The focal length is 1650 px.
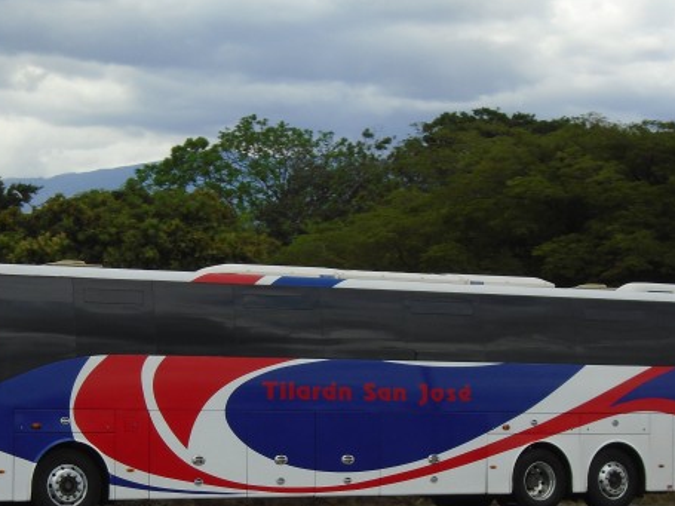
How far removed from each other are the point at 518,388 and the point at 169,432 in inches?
232

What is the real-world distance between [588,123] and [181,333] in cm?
3259

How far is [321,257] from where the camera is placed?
2064 inches

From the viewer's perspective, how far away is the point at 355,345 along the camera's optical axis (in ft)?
82.6

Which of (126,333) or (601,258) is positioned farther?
(601,258)

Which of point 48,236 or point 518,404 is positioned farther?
point 48,236

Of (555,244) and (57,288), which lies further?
(555,244)

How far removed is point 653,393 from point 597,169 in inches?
882

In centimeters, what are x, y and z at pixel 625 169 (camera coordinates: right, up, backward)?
(864, 249, -4997)

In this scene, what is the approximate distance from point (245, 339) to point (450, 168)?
38575 millimetres

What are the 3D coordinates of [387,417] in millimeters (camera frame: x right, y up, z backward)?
(777, -2538, -25481)

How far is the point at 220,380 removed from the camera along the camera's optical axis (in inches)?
952

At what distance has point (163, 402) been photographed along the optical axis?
23734 millimetres

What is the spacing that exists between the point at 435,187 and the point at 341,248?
787 centimetres

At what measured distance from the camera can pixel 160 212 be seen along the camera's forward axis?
61.1m

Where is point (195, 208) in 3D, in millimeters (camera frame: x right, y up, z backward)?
(-5312, 1661, -61592)

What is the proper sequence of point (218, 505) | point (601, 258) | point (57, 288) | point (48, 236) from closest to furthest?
point (57, 288) → point (218, 505) → point (601, 258) → point (48, 236)

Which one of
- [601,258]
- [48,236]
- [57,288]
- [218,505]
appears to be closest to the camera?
[57,288]

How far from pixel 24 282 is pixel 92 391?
1.80 m

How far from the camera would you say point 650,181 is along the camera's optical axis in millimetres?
50557

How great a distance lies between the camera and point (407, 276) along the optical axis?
2621 centimetres

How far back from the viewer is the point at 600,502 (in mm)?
26857

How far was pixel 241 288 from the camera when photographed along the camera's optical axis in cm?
2448
